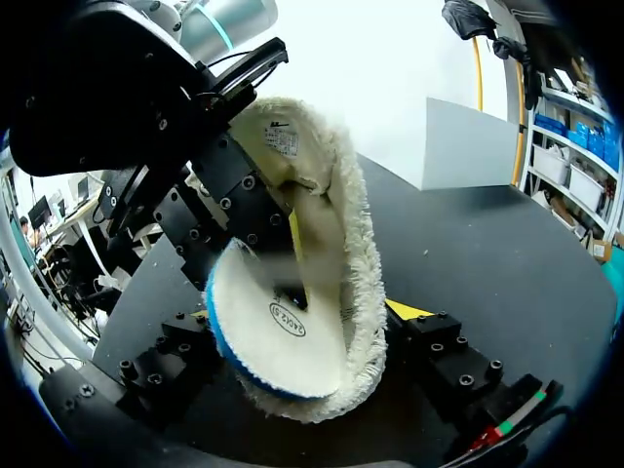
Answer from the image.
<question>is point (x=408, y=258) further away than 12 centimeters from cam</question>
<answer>yes</answer>
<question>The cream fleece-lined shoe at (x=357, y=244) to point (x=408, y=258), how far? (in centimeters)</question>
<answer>I get 9.9 centimeters.</answer>
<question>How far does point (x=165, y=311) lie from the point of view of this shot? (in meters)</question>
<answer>Roughly 0.128 meters from the viewpoint.</answer>
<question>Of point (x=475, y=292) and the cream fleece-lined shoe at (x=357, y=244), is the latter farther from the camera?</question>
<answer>no</answer>
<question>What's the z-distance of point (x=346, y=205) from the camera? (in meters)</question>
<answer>Approximately 0.092 meters.</answer>
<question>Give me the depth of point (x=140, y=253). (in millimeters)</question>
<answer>Approximately 1369 millimeters.</answer>
